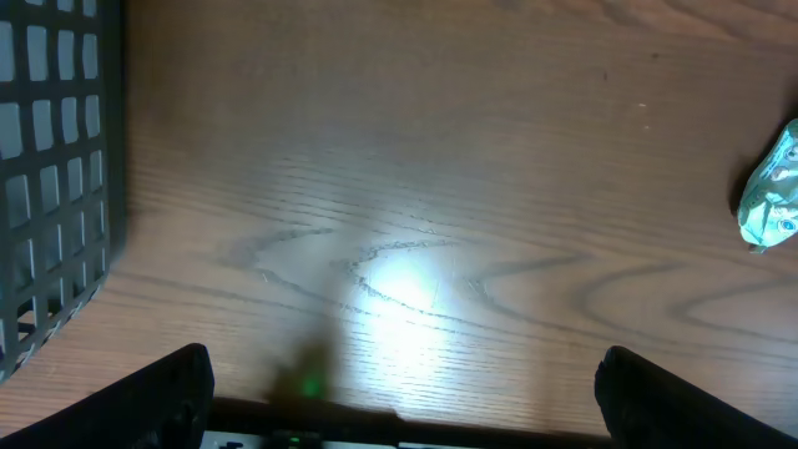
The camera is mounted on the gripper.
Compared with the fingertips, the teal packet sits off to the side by 27.5 cm to the right.
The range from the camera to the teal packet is 30.0 cm.
